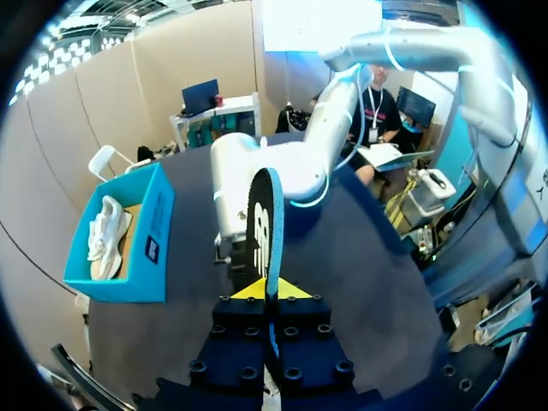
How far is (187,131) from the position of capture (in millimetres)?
1487

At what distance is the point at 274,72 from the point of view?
1.48m

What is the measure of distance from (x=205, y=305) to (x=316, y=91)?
203.3cm

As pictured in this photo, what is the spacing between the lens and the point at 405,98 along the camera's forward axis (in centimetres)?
148.1

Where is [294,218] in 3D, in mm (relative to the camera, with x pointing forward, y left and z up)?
(486, -59, -25)

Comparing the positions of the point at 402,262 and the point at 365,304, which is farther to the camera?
the point at 402,262

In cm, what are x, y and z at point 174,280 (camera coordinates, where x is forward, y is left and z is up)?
(37.0, 23.8, -17.2)

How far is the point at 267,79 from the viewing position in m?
1.55

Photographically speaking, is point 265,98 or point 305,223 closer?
point 305,223

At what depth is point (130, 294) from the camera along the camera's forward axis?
0.27 meters

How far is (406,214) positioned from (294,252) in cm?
155.2

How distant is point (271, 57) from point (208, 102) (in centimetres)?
82.2

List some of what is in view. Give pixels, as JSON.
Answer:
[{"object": "insole", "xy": [263, 227]}]

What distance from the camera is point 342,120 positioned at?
0.35m

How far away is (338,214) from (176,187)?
0.55 meters

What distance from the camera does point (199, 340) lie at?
283 millimetres

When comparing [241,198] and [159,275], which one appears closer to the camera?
[241,198]

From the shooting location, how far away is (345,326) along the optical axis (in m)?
0.30
